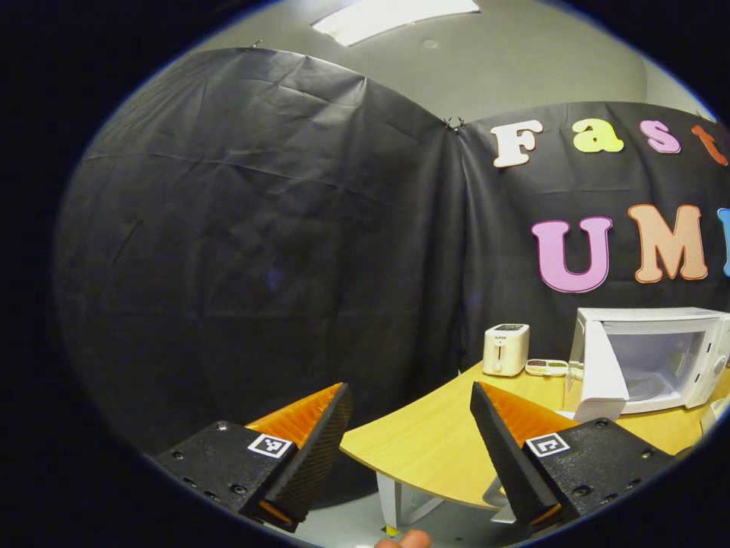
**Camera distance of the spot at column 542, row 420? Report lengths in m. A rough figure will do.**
0.07 meters.

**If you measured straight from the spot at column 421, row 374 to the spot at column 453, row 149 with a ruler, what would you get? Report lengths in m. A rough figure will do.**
1.16 meters.

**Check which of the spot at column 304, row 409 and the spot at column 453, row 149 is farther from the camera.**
The spot at column 453, row 149.

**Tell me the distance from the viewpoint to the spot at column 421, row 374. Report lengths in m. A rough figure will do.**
0.76 meters.

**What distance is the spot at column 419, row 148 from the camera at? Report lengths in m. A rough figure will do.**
0.83 meters.

